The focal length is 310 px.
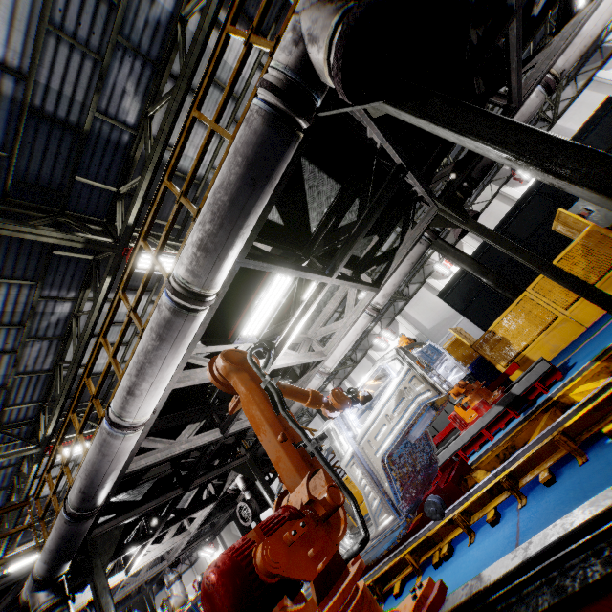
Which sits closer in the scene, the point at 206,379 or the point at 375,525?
the point at 375,525

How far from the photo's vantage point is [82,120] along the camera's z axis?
20.5 feet

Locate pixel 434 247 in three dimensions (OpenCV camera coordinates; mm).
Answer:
(4292, -1962, 10211)

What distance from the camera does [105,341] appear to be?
530cm

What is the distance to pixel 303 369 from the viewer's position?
769cm

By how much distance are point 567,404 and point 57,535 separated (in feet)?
23.8

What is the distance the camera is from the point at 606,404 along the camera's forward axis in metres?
2.67

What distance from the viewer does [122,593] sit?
949 cm

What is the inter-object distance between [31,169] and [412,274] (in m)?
24.2

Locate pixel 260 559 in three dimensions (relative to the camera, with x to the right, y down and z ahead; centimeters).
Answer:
(-20, 114, 137)

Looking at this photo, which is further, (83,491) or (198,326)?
(83,491)

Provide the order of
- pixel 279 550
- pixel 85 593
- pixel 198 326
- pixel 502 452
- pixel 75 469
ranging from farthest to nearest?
pixel 75 469
pixel 85 593
pixel 502 452
pixel 198 326
pixel 279 550

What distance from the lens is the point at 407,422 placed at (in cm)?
332

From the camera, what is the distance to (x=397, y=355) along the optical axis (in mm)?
3471

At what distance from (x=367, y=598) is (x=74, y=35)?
8631 mm

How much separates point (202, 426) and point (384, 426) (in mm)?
4760

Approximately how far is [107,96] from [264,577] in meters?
8.30

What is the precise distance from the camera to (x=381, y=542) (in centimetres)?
355

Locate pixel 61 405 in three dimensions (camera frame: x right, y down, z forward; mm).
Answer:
(-7292, 2982, 9133)

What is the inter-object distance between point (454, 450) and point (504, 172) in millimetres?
23529

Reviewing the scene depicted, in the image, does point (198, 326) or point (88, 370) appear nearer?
point (198, 326)

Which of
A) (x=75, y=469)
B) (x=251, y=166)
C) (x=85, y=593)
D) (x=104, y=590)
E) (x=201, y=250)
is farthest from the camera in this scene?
(x=75, y=469)

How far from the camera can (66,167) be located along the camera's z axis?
656 centimetres
